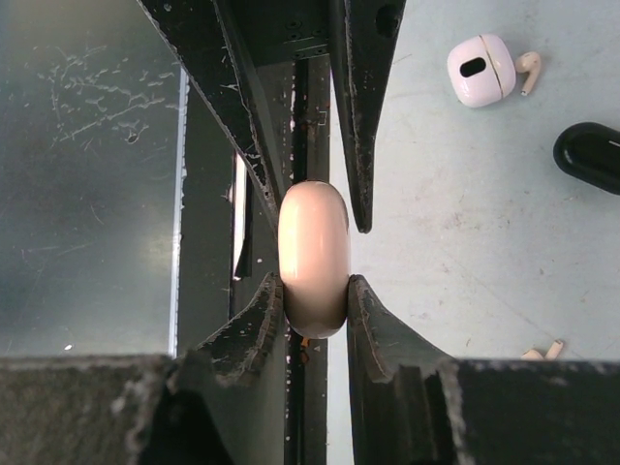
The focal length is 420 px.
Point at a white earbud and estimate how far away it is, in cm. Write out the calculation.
Position in the image: (529, 62)
Edge pixels: (525, 54), (533, 85)
Size in pixels = √((533 − 525)² + (85 − 54)²) = 32 px
Actual size ≈ 2.5 cm
Depth = focal length × actual size ÷ size in pixels = 420 × 2.5 ÷ 32 = 32.8 cm
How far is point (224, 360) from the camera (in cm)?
7.6
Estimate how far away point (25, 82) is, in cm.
51.5
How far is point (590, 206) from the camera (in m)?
0.30
